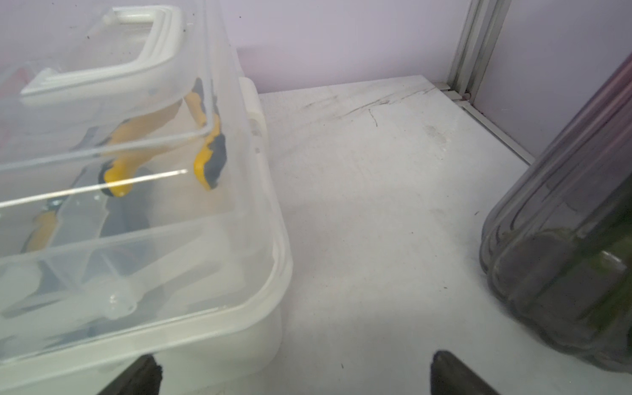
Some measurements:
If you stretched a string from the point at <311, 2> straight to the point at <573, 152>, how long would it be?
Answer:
34.0 cm
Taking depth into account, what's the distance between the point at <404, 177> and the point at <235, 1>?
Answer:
28.8 cm
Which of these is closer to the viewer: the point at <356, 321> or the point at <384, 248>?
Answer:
The point at <356, 321>
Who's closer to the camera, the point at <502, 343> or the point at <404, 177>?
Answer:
The point at <502, 343>
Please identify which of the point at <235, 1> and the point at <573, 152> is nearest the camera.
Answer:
The point at <573, 152>
